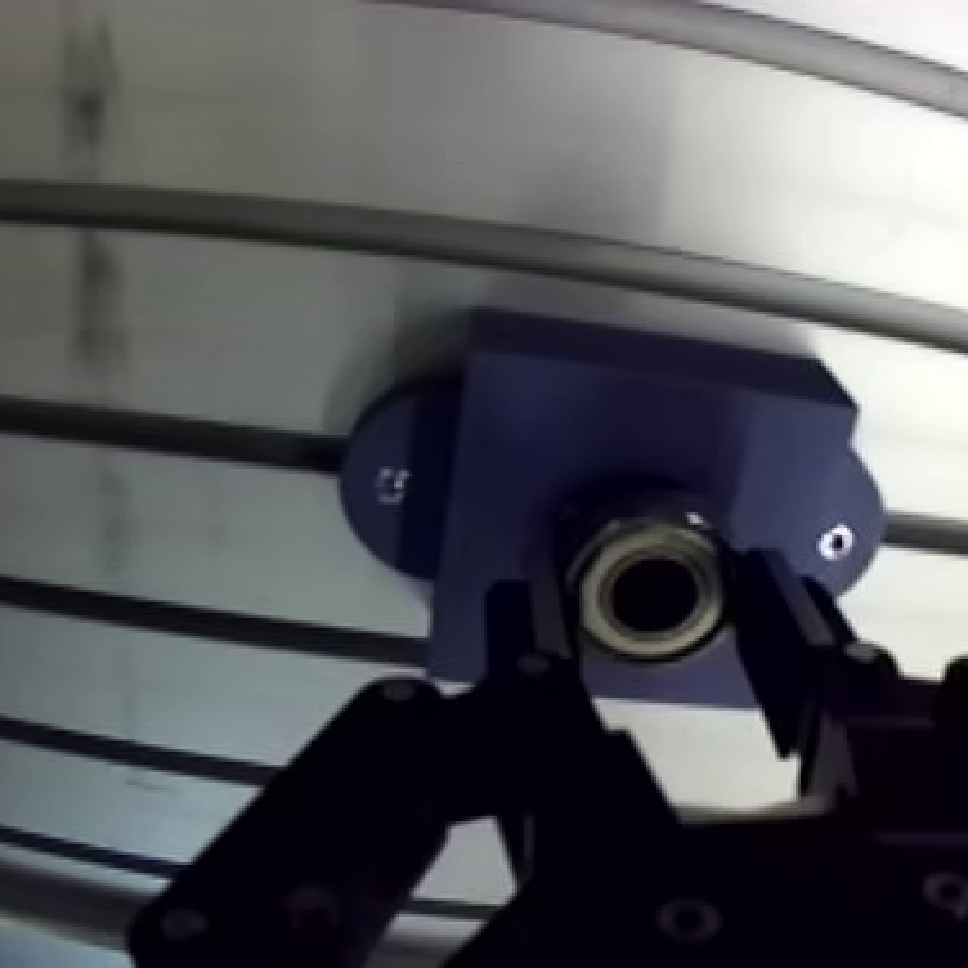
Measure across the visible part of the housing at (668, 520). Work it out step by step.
True span: about 11.8 cm
Edges: (339, 476), (875, 548)
Apparent span = sqrt((875 - 339)^2 + (548 - 476)^2) = 541 px
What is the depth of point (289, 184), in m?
0.183
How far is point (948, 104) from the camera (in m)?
0.176
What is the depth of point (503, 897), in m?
0.280
